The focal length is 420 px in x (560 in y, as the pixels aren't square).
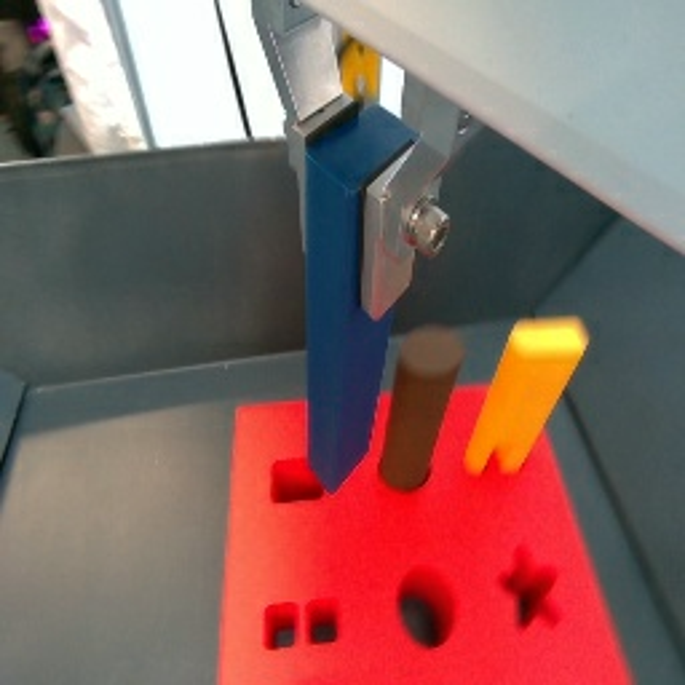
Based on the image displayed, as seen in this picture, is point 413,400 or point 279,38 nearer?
point 279,38

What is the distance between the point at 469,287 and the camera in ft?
1.334

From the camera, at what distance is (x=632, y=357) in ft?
1.142

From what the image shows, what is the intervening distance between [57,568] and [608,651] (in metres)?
0.371

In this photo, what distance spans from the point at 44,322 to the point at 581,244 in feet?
1.630

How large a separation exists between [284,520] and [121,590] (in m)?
0.132

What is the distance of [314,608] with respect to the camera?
0.258m

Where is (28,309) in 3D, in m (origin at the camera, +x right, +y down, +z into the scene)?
(-0.259, -0.021, 0.349)

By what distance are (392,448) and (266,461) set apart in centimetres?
9.2

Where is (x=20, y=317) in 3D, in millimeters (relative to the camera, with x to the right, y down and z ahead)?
(-268, -16, 352)

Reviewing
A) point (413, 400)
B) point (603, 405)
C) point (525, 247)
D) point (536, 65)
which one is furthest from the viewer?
point (525, 247)

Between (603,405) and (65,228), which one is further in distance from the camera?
(603,405)

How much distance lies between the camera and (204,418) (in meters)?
0.370

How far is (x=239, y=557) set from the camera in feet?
0.867

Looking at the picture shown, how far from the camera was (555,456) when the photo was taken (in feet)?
1.174

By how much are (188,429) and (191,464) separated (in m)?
0.026

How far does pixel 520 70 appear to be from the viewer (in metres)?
0.069

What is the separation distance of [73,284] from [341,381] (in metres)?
0.287

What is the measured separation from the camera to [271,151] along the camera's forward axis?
325 mm

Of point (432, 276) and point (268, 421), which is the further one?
point (432, 276)

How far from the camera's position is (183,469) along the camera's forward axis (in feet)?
1.136

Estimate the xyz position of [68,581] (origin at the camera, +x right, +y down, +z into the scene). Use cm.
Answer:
(-19.5, 13.2, 30.2)

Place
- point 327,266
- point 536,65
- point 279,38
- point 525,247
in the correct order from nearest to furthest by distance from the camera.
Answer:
point 536,65 → point 279,38 → point 327,266 → point 525,247
